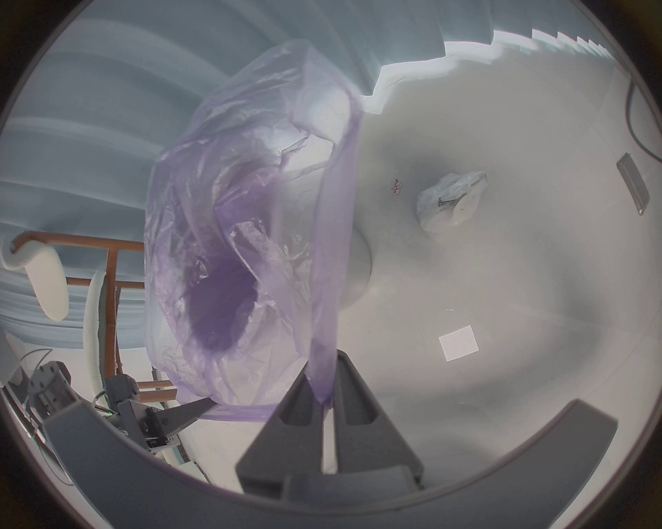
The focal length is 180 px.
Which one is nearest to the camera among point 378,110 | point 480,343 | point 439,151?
point 480,343

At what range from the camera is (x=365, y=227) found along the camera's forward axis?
34.2cm

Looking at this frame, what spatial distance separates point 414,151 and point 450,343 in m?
0.352

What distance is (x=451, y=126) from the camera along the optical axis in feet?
0.821

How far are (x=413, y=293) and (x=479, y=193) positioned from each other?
0.180 metres

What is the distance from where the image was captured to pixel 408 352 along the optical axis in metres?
0.267

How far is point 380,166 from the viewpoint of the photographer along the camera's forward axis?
335mm

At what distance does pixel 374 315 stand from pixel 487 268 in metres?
0.203

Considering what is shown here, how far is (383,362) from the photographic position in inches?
11.32

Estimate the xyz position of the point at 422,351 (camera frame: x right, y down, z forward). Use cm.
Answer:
(15.1, 14.0, 25.5)

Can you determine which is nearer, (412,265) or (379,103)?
(412,265)

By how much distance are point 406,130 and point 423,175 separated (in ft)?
0.410

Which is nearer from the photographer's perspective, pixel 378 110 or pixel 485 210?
pixel 485 210

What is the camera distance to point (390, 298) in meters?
0.299

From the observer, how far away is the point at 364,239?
13.39 inches

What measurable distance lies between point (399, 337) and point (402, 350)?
23 mm

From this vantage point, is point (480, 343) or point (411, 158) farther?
point (411, 158)

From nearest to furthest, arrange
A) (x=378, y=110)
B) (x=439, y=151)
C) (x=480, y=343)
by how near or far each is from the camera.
(x=480, y=343) → (x=439, y=151) → (x=378, y=110)

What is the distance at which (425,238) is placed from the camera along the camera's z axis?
0.276 meters

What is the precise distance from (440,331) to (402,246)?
153mm

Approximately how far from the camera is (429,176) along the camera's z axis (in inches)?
10.92

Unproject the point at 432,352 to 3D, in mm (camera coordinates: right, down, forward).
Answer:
(163, 139, 246)

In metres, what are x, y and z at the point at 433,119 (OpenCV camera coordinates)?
(0.213, -0.303, 0.271)
